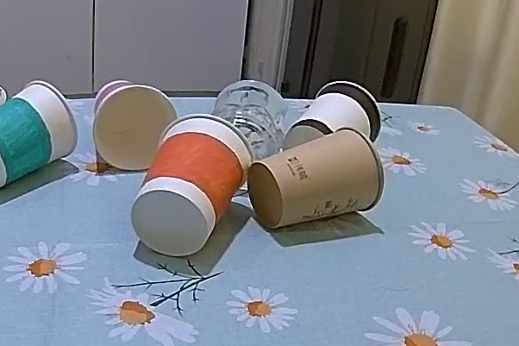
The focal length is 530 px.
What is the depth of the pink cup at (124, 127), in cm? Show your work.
Real size: about 7.4 cm
Edge pixels: (106, 161), (147, 86)
Size in pixels = sqrt((147 - 106)^2 + (161 - 86)^2) = 85 px
Distance from the camera = focal length * real size / size in pixels = 530 * 7.4 / 85 = 46.1 cm
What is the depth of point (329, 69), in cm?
130.6
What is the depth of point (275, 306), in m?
0.329
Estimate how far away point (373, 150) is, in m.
0.396
